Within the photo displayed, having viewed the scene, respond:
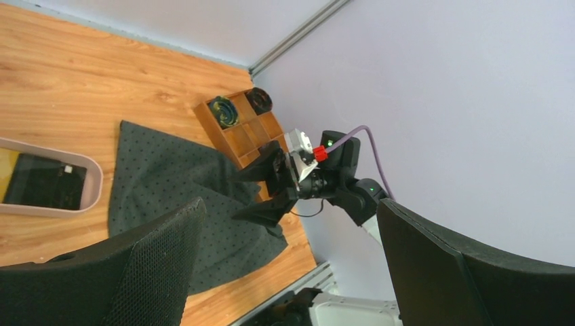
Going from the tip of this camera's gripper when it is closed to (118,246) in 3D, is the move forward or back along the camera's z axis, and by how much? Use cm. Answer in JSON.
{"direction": "back", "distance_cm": 6.6}

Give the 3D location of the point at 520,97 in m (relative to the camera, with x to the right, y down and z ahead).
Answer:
(0.527, -0.158, 0.670)

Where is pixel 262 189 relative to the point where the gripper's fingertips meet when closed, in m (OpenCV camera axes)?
(-0.082, 0.044, 0.642)

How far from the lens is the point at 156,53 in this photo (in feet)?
2.479

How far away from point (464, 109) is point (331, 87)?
38.5 centimetres

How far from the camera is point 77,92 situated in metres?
0.568

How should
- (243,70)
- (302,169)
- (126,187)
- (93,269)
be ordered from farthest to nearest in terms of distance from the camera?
(243,70), (126,187), (302,169), (93,269)

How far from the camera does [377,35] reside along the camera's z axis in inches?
33.10

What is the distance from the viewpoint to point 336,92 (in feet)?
3.036

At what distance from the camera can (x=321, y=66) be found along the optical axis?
94.7 cm

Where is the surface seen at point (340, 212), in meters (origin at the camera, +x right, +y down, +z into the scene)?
(0.154, 0.150, 0.952)

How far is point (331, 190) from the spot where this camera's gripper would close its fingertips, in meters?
0.388

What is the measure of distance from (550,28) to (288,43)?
0.689 metres

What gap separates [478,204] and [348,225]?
0.369 m

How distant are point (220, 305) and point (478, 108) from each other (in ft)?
2.503

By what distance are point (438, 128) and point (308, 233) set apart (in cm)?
53.0

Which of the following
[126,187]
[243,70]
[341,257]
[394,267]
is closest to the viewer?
[394,267]

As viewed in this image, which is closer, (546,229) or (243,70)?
(546,229)

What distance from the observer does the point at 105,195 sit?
537 millimetres

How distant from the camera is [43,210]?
432 millimetres

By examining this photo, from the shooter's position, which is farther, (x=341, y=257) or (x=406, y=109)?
(x=341, y=257)

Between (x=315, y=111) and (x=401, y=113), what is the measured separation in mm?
276

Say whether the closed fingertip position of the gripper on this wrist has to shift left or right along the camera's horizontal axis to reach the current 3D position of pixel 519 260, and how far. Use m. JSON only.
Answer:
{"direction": "right", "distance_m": 0.059}

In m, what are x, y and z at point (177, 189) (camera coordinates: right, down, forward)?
(-0.230, 0.046, 0.586)

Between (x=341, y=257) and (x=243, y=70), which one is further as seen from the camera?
(x=243, y=70)

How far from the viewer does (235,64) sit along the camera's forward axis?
1.008 meters

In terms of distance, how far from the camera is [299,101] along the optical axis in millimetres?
1004
